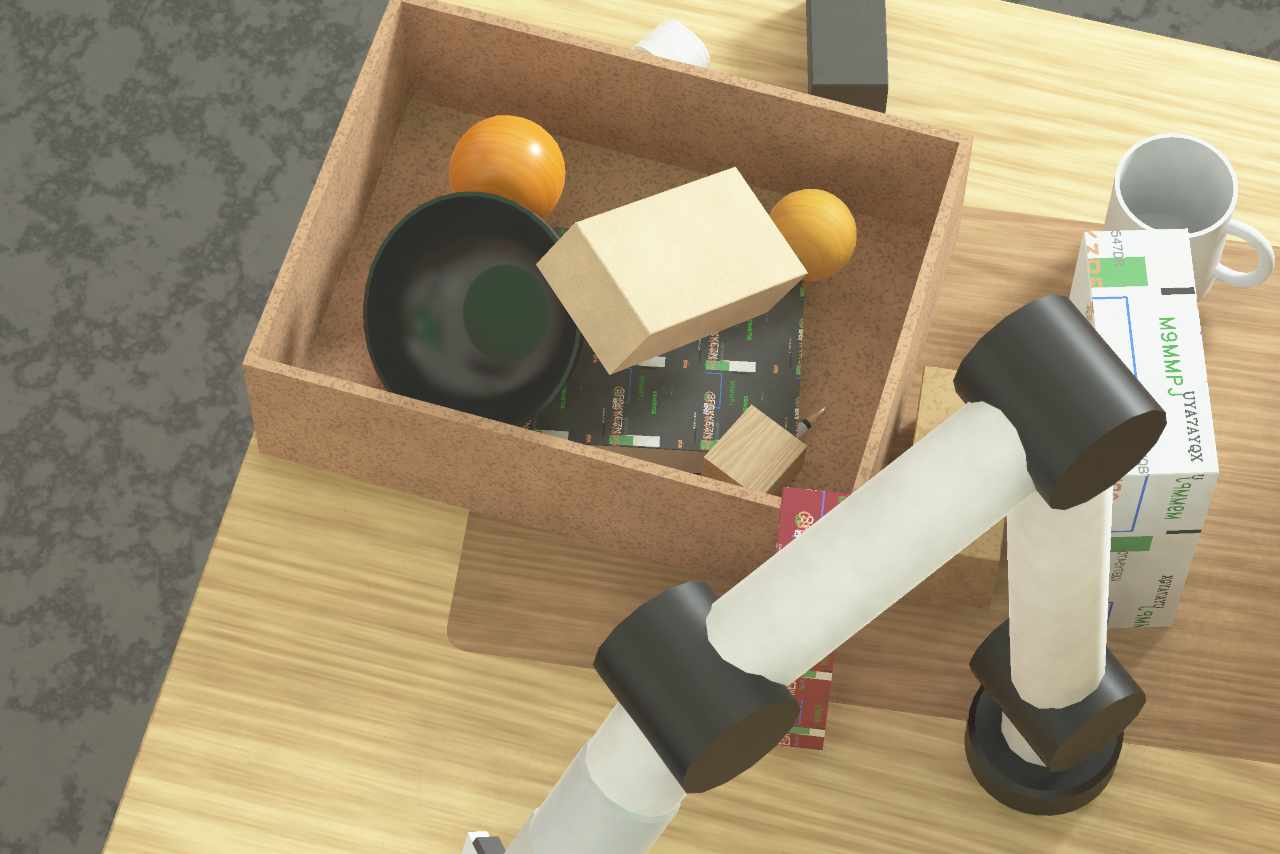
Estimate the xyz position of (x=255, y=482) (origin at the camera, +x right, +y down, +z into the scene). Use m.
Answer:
(-0.253, 0.037, 2.367)

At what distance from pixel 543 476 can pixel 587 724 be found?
6.30 inches

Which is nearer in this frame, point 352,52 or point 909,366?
point 909,366

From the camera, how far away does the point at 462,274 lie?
2360 millimetres

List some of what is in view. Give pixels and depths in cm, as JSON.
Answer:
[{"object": "block", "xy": [756, 455], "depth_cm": 229.7}, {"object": "box", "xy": [671, 269], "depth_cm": 224.4}]

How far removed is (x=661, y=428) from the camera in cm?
234.2

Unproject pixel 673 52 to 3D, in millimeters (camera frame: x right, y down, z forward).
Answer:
(23, -258, 2480)

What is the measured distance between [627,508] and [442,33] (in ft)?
1.202

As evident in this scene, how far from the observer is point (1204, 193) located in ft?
7.928

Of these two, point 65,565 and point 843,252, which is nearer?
point 843,252

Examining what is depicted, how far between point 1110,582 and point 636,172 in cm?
46.0

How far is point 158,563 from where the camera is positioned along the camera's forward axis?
324.4cm

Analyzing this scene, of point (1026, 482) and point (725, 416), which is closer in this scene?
point (1026, 482)

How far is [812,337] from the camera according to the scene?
7.926 feet

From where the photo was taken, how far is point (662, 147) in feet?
8.083

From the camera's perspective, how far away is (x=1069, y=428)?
5.815 ft

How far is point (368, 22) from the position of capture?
138.72 inches

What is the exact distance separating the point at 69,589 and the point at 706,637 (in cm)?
151.2
